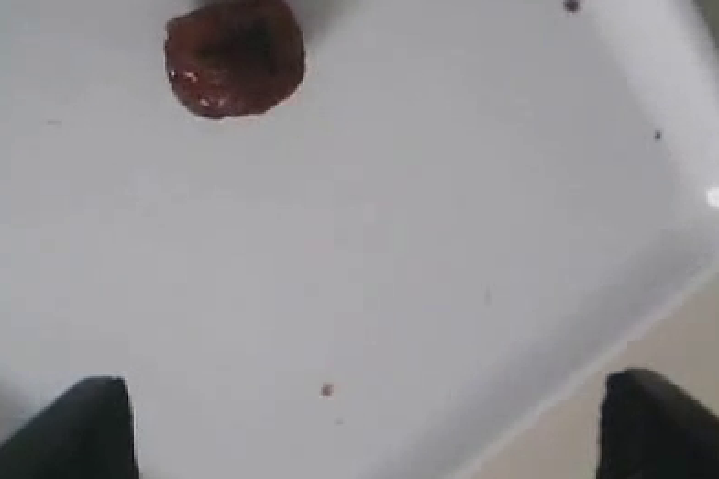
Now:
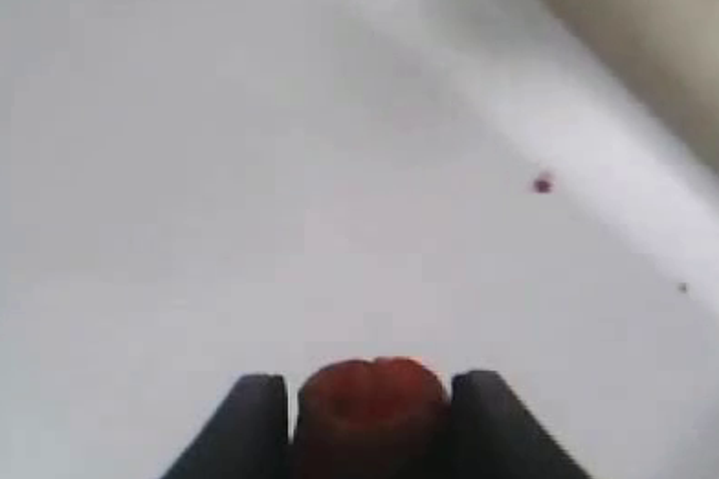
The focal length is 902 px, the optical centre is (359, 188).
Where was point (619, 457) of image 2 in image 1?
[570, 268]
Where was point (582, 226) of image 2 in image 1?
[593, 53]
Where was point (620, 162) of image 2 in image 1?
[640, 1]
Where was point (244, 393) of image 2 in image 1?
on the gripper
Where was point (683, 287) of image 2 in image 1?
[657, 134]
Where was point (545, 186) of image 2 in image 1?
[574, 6]
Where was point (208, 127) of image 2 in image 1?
out of view
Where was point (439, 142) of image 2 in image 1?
out of view
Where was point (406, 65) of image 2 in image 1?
out of view
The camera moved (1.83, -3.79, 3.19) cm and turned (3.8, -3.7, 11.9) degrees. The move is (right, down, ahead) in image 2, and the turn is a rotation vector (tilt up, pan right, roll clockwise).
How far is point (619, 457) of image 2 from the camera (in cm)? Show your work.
Match in image 1: (570, 268)
Lens distortion: small
With the camera's turn undone = (570, 268) rotated by (-3.8, 3.7, -11.9) degrees = (652, 278)
Disparity in y = 278 - 457 = -179 px
Pixels from centre = 278 - 188 = 90 px
Depth = (focal length * move down - pixels from centre * move ahead) / disparity = (902 * (-3.79) - 90 * 3.19) / (-179) = (-3418.58 - 287.1) / (-179) = -3705.68 / (-179) = 20.7 cm
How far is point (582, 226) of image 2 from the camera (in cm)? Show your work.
Match in image 1: (593, 53)
Lens distortion: small
With the camera's turn undone = (593, 53) rotated by (-3.8, 3.7, -11.9) degrees = (626, 60)
Disparity in y = 60 - 226 = -166 px
Pixels from centre = 60 - 188 = -128 px
Depth = (focal length * move down - pixels from centre * move ahead) / disparity = (902 * (-3.79) - (-128) * 3.19) / (-166) = (-3418.58 - (-408.32)) / (-166) = -3010.26 / (-166) = 18.1 cm
